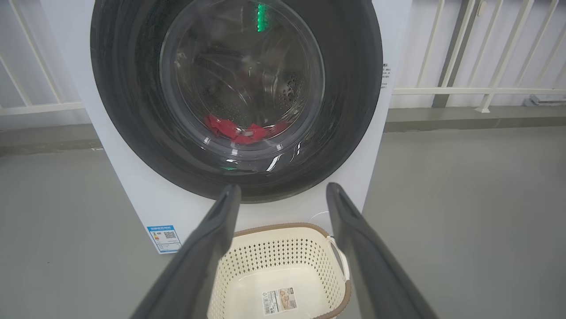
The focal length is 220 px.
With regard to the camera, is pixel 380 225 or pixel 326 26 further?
pixel 380 225

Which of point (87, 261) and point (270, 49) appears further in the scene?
point (87, 261)

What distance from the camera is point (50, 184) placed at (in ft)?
3.23

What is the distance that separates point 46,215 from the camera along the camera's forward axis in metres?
0.81

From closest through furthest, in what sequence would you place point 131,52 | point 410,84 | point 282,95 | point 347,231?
1. point 347,231
2. point 131,52
3. point 282,95
4. point 410,84

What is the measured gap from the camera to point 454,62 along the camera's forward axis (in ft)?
4.53

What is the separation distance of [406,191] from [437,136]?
2.278 feet

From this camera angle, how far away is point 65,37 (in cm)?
32.6

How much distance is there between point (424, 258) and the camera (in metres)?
0.63

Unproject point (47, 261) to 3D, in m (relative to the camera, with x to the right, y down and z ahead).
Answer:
(-0.756, 0.286, 0.640)

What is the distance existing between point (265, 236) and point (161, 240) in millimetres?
297

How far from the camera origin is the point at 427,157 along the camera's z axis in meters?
1.12

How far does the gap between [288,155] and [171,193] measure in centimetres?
29.4

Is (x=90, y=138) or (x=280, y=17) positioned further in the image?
(x=90, y=138)

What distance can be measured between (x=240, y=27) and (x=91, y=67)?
0.27 m

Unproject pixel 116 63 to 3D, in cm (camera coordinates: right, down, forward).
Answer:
(-27.1, -17.4, 33.3)

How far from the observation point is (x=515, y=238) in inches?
26.76

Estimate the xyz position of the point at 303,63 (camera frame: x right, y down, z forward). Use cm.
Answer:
(3.8, -21.5, 42.7)

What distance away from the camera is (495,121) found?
1406 millimetres

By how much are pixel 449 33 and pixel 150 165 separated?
178.2cm

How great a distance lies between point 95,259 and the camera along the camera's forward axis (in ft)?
2.12

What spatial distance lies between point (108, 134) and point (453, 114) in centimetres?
190.5

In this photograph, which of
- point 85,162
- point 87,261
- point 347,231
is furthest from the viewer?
point 85,162
